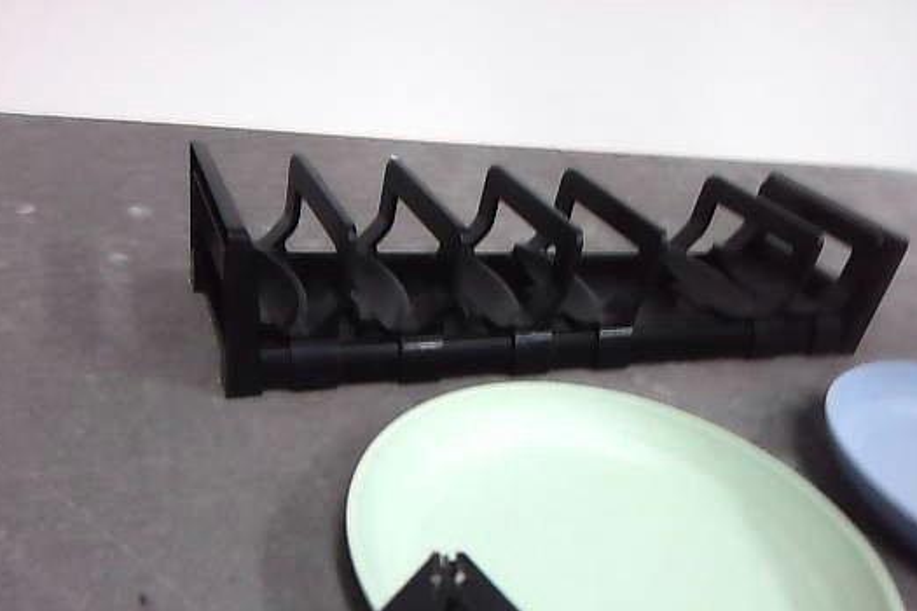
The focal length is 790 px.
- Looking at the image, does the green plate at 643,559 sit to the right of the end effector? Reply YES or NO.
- YES.
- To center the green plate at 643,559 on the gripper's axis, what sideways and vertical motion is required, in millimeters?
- Right by 77 mm; down by 89 mm.
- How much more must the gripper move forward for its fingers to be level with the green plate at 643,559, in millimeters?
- ~159 mm.
